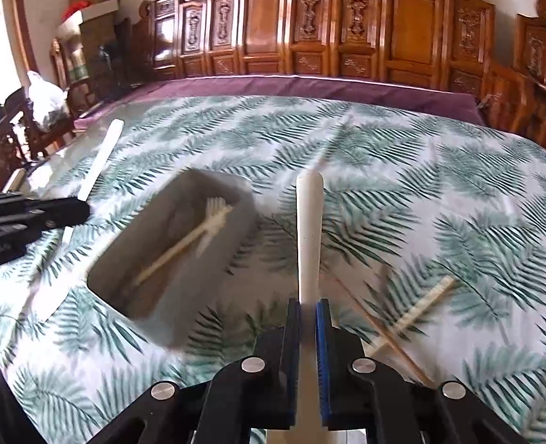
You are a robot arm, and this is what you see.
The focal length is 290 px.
Tell me how far into the scene the white spoon at (309, 240) sits, measured from the camera. Give it in millimeters. Leave out the unit. Answer: 134
The spot at pixel (270, 368) is how far from the camera, in millimeters? Leave out the unit. Answer: 78
Ranking the spot at pixel (267, 255) and the spot at pixel (247, 72) by distance from the camera, which comes out farther? Answer: spot at pixel (247, 72)
Q: distance between the spot at pixel (270, 368) and the white spoon at (309, 240), in millimeters? Leave out the unit. Answer: 68
depth from camera for the spot at pixel (312, 47)
Give it in millimeters. Leave out the unit. Answer: 1143
Length of the straight line joining the spot at pixel (267, 255) and the spot at pixel (200, 202), in millimeters? Leave out the unit. Answer: 138
What's the depth to the spot at pixel (181, 216), in millimeters? Leave out the unit. Answer: 387
What's the camera depth reading for the spot at pixel (528, 228), in millimeters? Leave out the unit. Answer: 288
